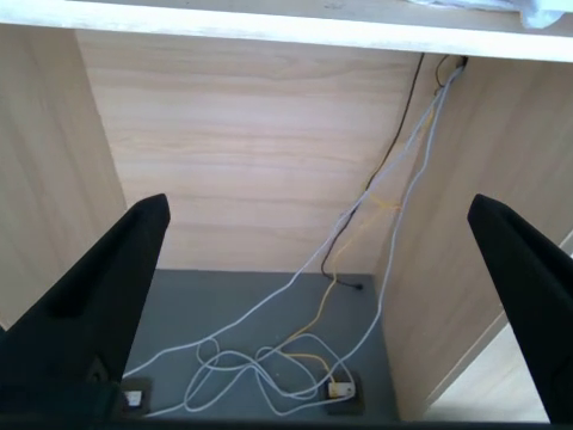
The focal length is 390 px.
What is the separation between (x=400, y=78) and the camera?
862mm

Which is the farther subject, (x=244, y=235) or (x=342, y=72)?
(x=244, y=235)

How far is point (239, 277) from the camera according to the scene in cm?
129.8

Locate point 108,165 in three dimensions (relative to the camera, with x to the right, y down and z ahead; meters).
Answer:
(-0.422, -0.114, 0.974)

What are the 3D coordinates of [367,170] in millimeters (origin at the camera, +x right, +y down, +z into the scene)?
(205, -108, 1031)

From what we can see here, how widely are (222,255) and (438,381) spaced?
0.703 meters

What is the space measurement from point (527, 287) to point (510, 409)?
995 millimetres

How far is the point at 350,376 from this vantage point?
1.111 m

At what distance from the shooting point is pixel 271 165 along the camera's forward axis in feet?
3.352

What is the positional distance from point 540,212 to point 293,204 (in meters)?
0.641

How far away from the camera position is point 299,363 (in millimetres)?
1128

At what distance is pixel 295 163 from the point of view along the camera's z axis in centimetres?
101.6

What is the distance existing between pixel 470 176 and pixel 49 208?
0.787m

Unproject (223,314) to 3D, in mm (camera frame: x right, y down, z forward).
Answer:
(-187, 305, 1213)

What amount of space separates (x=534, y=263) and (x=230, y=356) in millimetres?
1134

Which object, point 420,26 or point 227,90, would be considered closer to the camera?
point 420,26

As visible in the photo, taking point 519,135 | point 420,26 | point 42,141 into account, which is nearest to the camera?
point 420,26

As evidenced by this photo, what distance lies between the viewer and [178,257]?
1267mm

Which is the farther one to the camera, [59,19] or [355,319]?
[355,319]

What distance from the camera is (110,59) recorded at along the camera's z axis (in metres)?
0.832

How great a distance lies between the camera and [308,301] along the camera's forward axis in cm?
124.7

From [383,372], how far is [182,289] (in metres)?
0.649

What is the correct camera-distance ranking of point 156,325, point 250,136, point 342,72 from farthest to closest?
point 156,325, point 250,136, point 342,72
